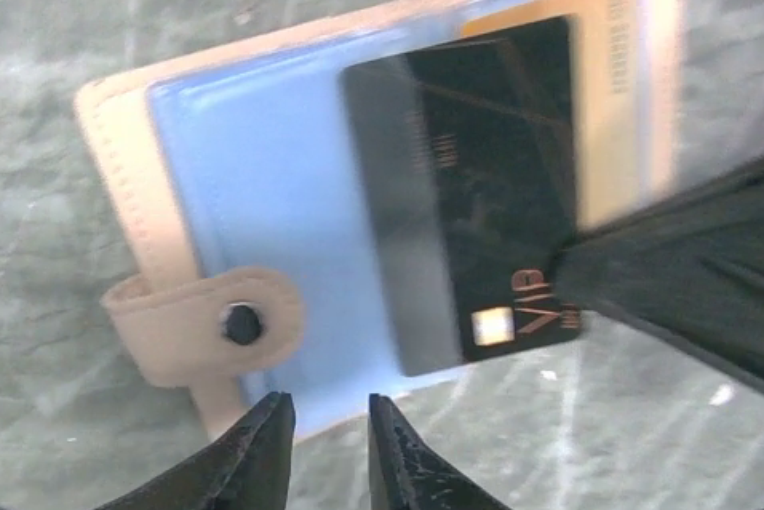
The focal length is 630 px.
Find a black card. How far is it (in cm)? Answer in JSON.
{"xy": [462, 133], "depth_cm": 15.3}
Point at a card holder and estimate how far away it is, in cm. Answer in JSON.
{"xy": [221, 146], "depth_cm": 13.6}
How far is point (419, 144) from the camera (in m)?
0.15
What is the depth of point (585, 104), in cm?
16.8
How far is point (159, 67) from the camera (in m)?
0.13
